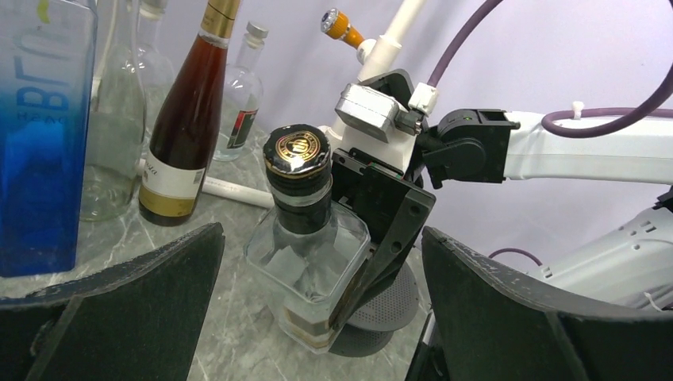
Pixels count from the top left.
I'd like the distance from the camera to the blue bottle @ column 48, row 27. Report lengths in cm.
22.0
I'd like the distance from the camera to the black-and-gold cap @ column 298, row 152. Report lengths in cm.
14.4
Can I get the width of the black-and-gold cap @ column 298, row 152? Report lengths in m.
0.027
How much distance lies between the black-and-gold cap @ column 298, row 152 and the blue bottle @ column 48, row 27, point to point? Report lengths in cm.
20.7
